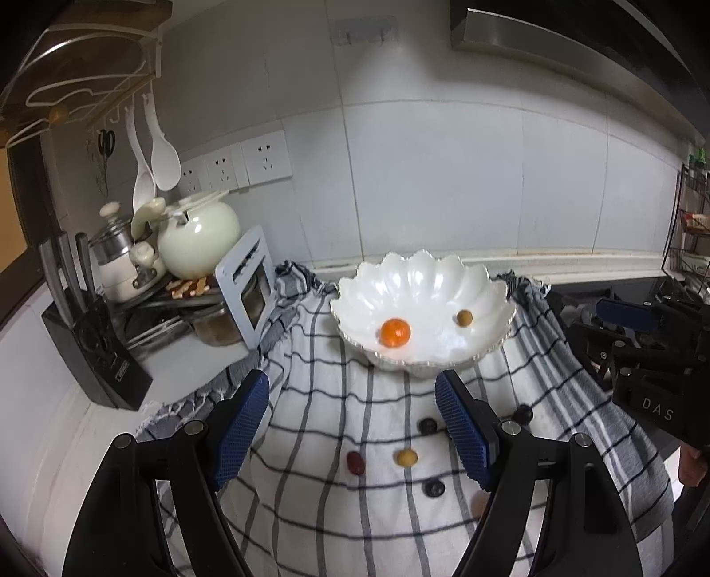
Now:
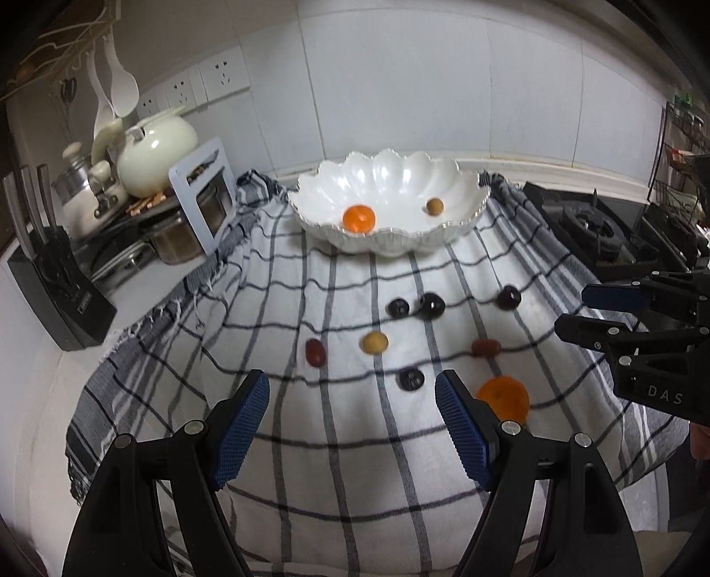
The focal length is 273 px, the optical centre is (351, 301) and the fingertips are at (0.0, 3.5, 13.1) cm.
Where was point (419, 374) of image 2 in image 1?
[441, 485]
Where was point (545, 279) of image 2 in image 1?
[556, 393]
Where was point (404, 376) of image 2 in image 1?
[429, 486]
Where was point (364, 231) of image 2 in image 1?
[400, 346]
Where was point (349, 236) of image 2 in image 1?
[387, 359]
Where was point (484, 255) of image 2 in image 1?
[505, 371]
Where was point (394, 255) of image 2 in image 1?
[426, 376]
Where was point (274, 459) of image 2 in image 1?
[318, 545]
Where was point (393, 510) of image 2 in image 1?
out of view
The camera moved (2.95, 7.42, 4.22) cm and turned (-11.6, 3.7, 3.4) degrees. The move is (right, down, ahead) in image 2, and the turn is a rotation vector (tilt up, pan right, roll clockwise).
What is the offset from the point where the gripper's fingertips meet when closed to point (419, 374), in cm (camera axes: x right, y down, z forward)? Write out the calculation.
In image 1: (441, 485)
Lens distortion: too large to triangulate
Depth ≈ 22.2 cm
Right of the camera ≈ 5.8 cm
Down from the camera ≈ 6.2 cm
Offset = (right, down, depth) − fingertips = (5.8, 6.2, 22.2) − (0.0, 3.5, 13.1) = (5.8, 2.7, 9.1) cm
Is that point where the fingertips would close? no
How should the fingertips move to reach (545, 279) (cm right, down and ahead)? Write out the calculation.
In image 1: (556, 393)
Lens distortion: too large to triangulate
Depth ≈ 26.2 cm
Right of the camera ≈ 22.8 cm
Down from the camera ≈ -2.6 cm
Offset = (right, down, depth) − fingertips = (22.8, -2.6, 26.2) − (0.0, 3.5, 13.1) = (22.8, -6.1, 13.1) cm
Is that point where the fingertips would close? no
